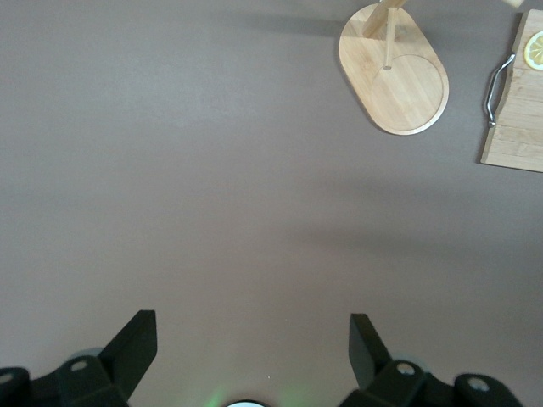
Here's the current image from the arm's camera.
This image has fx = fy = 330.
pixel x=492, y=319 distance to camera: 63.3 centimeters
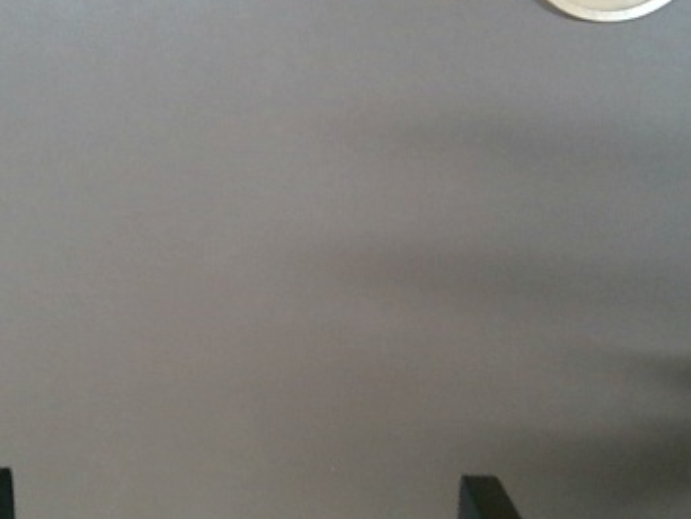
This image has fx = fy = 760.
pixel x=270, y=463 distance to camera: 64.0 centimeters
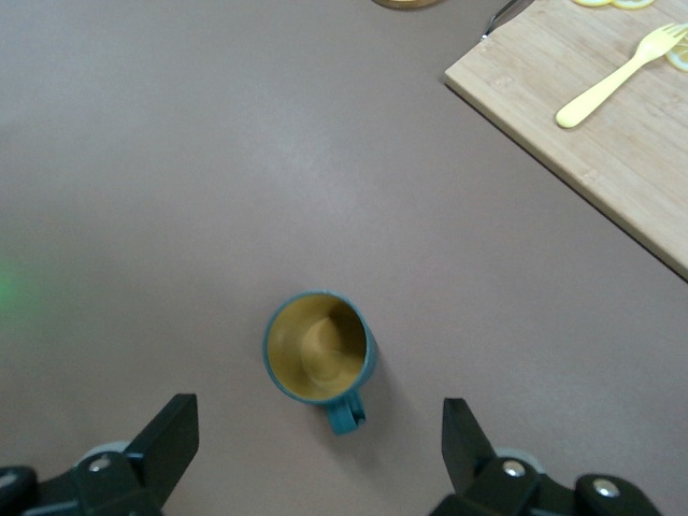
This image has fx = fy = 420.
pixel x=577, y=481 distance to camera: 10.0 centimeters
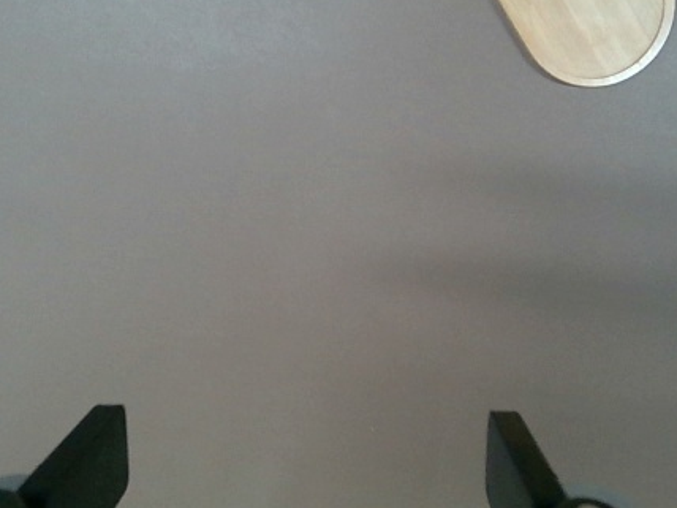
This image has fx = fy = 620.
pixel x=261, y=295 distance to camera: 63.1 centimeters
